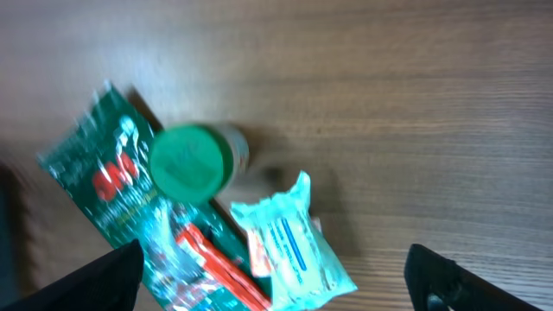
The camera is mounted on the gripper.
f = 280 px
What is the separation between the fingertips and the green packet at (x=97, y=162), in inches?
11.5 inches
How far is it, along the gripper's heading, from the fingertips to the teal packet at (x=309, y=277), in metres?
0.103 metres
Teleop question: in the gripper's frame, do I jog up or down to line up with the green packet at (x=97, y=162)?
down
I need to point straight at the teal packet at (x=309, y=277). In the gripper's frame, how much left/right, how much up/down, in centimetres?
right by 3.0 centimetres, down by 12.4 centimetres
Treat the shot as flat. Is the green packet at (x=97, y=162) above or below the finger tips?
above
